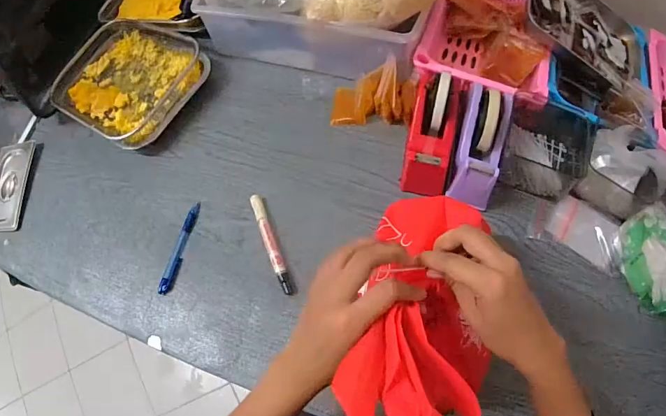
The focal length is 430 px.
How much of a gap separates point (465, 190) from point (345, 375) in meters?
0.326

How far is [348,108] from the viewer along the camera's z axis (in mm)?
627

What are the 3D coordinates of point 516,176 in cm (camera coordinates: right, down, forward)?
(25.6, -5.0, 56.2)

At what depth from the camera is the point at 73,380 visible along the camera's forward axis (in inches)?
49.76

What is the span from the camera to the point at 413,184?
561mm

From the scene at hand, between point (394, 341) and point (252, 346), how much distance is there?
30.2cm

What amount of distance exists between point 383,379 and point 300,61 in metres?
0.537

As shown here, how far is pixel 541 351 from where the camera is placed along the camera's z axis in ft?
0.913

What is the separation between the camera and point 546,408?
27.7 cm

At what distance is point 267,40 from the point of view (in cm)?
65.4

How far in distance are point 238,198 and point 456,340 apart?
0.373m

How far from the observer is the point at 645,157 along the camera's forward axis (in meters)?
0.471

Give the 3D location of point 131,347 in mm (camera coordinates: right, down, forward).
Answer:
(-693, 461, 1300)

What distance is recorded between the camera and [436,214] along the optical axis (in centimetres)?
42.2

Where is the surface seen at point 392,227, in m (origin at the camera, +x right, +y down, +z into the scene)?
(0.059, 0.019, 0.428)

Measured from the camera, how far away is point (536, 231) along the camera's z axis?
21.00 inches
